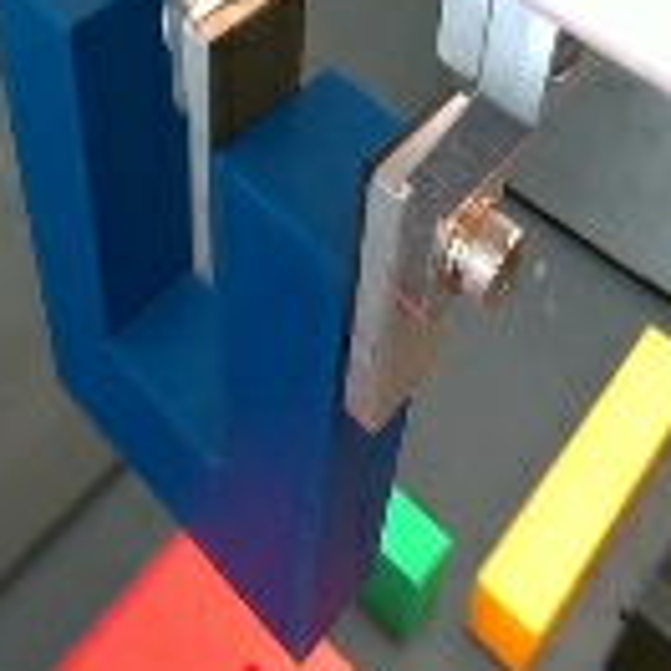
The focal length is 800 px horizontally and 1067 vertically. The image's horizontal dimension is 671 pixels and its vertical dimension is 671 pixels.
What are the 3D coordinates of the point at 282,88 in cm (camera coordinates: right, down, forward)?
(-1.0, -3.4, 15.5)

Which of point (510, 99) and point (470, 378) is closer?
point (510, 99)

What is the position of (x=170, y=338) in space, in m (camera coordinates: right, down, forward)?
(-0.045, 0.001, 0.214)

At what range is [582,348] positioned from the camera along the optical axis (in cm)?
57.8

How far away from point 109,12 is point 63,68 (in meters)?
0.013

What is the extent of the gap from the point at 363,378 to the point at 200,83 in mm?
48

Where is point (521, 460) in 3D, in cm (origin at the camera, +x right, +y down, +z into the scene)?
(11.7, 6.1, 51.8)

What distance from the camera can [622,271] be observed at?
62.3 centimetres

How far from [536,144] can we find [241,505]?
1.690 ft

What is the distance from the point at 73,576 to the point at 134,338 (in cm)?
27.1

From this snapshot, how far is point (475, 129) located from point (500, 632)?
13.39 inches

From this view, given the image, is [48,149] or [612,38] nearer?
[612,38]

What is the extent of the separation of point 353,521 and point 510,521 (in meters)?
0.323

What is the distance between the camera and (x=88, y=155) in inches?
7.05

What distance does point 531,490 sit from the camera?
19.88 inches

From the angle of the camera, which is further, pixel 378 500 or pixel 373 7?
pixel 373 7

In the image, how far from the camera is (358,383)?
0.464ft

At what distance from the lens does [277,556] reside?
18.9cm

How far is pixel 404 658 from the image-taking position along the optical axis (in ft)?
1.420

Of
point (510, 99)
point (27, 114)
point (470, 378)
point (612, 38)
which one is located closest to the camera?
point (612, 38)

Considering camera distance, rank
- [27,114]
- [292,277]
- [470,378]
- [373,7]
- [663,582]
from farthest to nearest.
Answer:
[373,7] → [470,378] → [663,582] → [27,114] → [292,277]

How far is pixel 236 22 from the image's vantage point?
13.9 centimetres

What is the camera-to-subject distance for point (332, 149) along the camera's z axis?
0.150 meters
